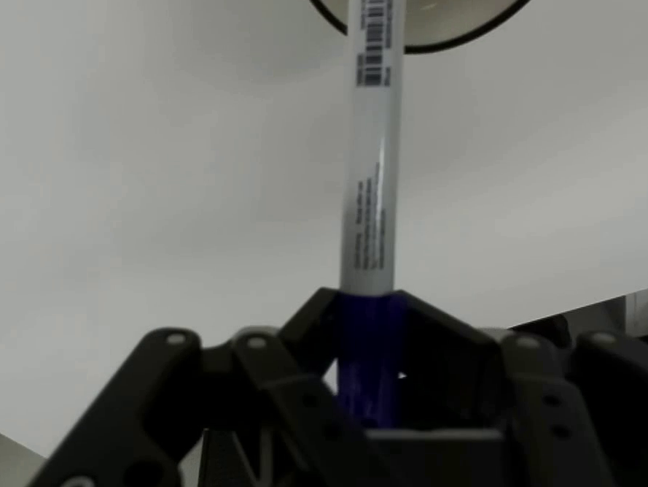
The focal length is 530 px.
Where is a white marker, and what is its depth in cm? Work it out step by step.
Pixel: (369, 113)
Edges: (351, 140), (398, 141)
Apparent size = √((398 − 351)² + (141 − 140)²) = 47 px
Real size ≈ 1.3 cm
Distance from the camera = focal length × real size / apparent size = 530 × 1.3 / 47 = 14.7 cm
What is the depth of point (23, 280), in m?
0.432
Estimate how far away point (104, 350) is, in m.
0.497
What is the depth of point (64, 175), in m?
0.359
